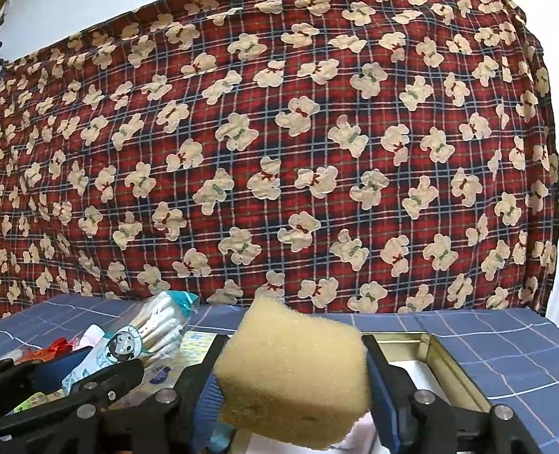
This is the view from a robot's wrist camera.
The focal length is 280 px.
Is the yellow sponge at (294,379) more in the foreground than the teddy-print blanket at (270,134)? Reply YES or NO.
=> YES
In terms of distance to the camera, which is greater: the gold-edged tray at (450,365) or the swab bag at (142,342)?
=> The gold-edged tray
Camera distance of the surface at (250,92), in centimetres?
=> 48.0 centimetres
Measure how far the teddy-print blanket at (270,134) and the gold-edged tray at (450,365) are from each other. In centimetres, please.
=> 43.8 centimetres
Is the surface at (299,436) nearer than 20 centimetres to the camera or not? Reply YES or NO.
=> YES
